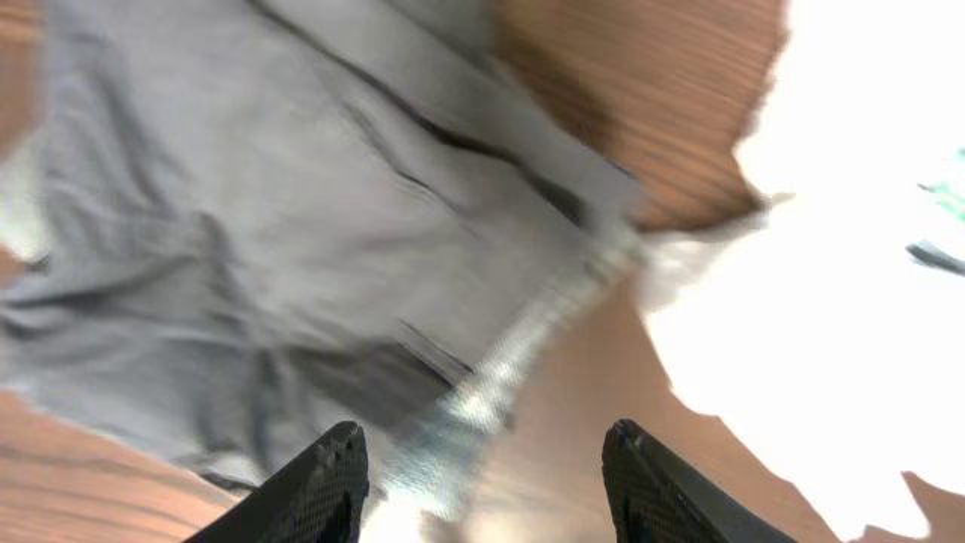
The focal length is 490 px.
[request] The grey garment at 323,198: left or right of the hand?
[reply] I'd say left.
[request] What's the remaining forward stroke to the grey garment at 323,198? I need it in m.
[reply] Looks like 0.166 metres.
